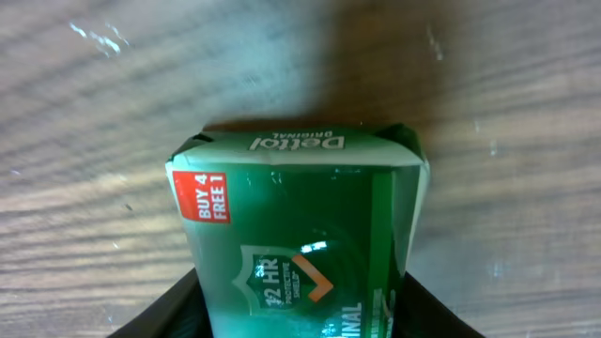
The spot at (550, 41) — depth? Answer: About 2.7 in from the camera.
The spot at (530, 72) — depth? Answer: About 2.9 in from the camera.
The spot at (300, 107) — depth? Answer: About 3.2 in from the camera.
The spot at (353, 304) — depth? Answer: About 2.7 in from the camera.
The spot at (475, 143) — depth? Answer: About 3.2 in from the camera.
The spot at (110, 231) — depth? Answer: About 4.2 in from the camera.
